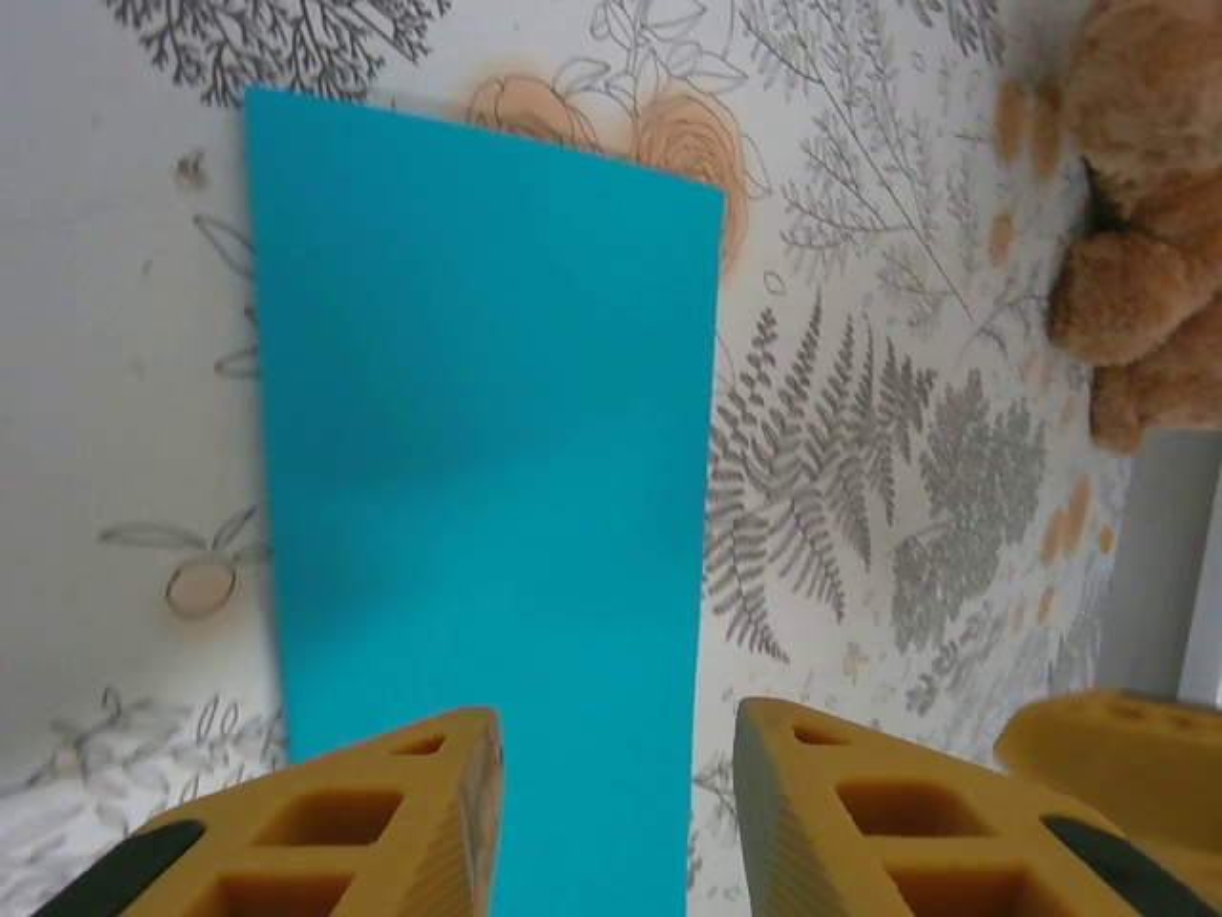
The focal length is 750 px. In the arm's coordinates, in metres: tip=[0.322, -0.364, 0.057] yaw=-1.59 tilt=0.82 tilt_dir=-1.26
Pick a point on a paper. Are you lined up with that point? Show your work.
Paper: pixel (487, 440)
Going straight down, the gripper lands at: (425, 633)
Error right in the image ≈ 0.013 m
Error up in the image ≈ 0.031 m
Image right, in the arm's axes = (cos(yaw), sin(yaw)) = (cos(-1.59), sin(-1.59)) = (-0.019, -1.000)
Image up, in the arm's axes = (-sin(yaw), cos(yaw)) = (1.000, -0.019)
Move = error right × image right + error up × image up = 0.013 × (-0.019, -1.000) + 0.031 × (1.000, -0.019) = (0.031, -0.014) m
Goal = tip + move = (0.322, -0.364) + (0.031, -0.014) = (0.353, -0.378) m
Length of the move = √(0.031² + (-0.014)²) = 0.034 m
Lined up (within 0.02 m)? 0.034 ≥ 0.02, so no
